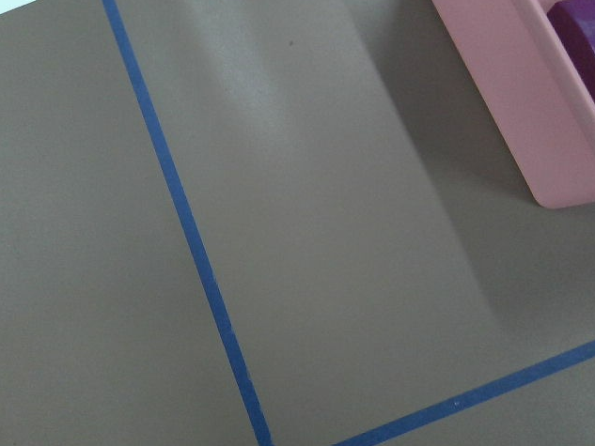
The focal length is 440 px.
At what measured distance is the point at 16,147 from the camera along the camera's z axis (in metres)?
0.338

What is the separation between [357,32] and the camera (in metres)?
0.336

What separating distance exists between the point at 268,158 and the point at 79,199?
0.146 metres

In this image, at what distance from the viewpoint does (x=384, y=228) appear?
0.315m

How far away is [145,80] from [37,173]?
0.109 metres

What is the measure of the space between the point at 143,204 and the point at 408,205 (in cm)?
19.5

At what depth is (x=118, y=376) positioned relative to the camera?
1.018 ft

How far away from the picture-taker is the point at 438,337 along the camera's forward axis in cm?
30.3

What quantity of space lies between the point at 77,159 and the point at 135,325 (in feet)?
0.441

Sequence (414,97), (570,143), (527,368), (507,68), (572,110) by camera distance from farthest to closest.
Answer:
(414,97), (527,368), (507,68), (570,143), (572,110)

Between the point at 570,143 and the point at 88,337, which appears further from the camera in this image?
the point at 88,337

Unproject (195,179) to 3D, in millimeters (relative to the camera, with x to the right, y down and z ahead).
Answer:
(-76, -32, 327)

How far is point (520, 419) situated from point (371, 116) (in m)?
0.235

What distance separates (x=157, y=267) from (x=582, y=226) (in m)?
0.306

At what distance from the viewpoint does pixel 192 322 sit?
1.026 feet

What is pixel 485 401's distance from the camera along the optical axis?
29.5 cm

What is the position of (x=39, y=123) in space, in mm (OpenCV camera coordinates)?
(-200, -77, 340)

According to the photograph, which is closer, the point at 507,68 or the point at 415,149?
the point at 507,68

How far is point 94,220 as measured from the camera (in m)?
0.327

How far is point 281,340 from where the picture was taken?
0.308 metres

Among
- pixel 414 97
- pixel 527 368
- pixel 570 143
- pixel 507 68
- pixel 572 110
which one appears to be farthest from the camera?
pixel 414 97

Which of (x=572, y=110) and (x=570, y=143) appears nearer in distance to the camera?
(x=572, y=110)

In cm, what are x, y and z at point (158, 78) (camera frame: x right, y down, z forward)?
(-10.8, -11.2, 34.0)
